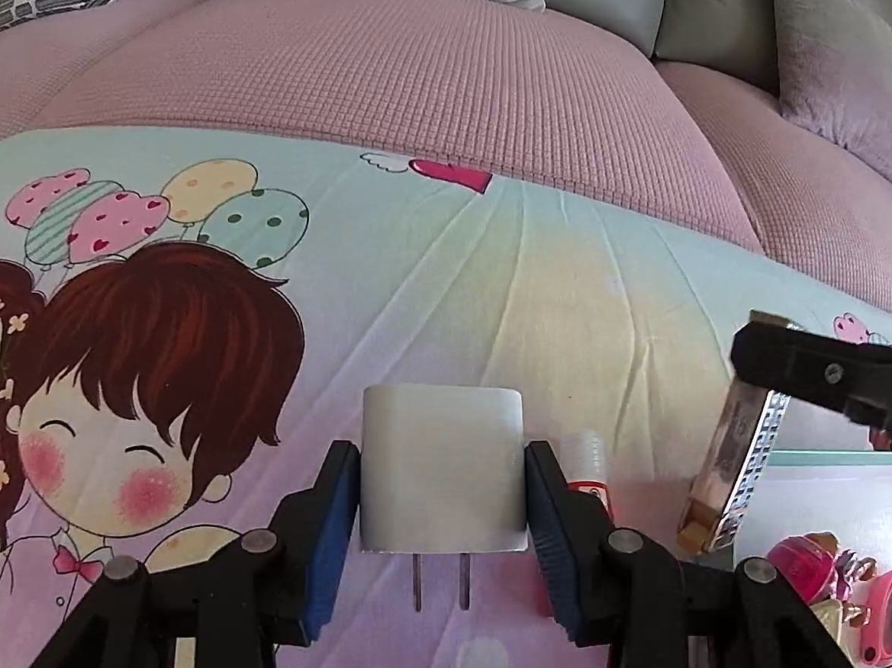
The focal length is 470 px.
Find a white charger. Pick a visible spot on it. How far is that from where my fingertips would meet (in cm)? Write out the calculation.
Where the fingertips would meet: at (435, 457), depth ≈ 13.1 cm
White charger: at (439, 448), depth ≈ 10.8 cm
Forward = object depth - fingertip depth = 10.8 - 13.1 = -2.3 cm
Right of the fingertips ≈ 0.1 cm
Down from the fingertips ≈ -0.8 cm
Total distance = sqrt(forward^2 + right^2 + down^2) = sqrt((-2.3)^2 + 0.1^2 + (-0.8)^2) = 2.4 cm
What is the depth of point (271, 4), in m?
0.454
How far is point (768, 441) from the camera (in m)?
0.117
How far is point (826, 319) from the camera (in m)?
0.263
